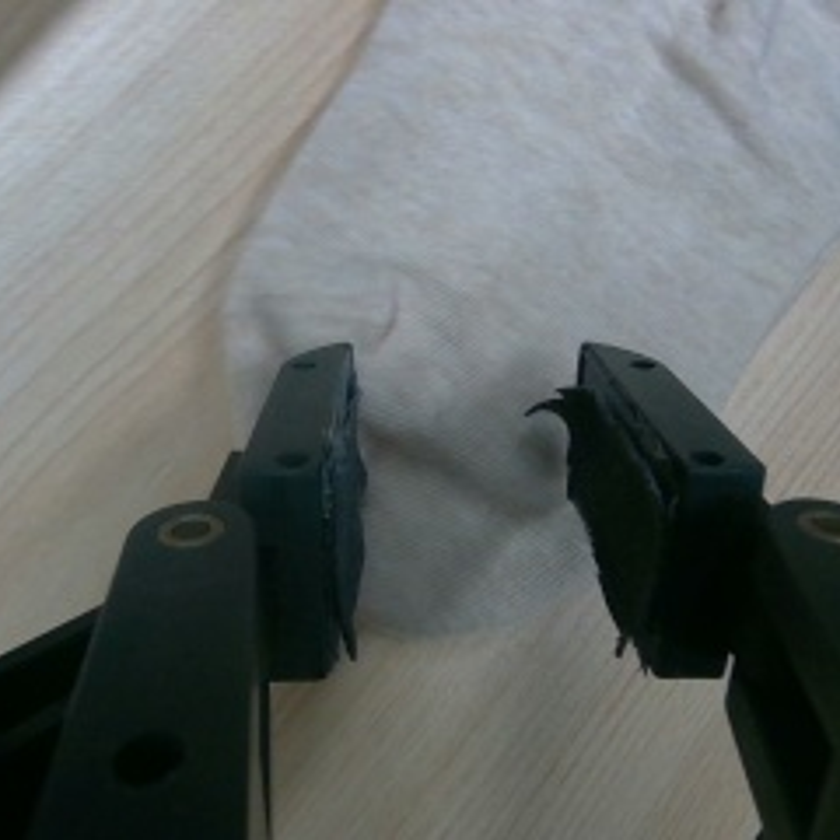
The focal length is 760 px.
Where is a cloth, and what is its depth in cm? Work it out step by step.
Pixel: (579, 169)
Endpoints: (330, 110), (743, 361)
Size in pixels = √((743 − 330)² + (361 − 110)²) = 483 px
True size ≈ 8.4 cm
Distance = focal length × true size ÷ size in pixels = 760 × 8.4 ÷ 483 = 13.2 cm
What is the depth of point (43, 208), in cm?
11.1
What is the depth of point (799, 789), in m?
0.065
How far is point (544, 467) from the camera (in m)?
0.123
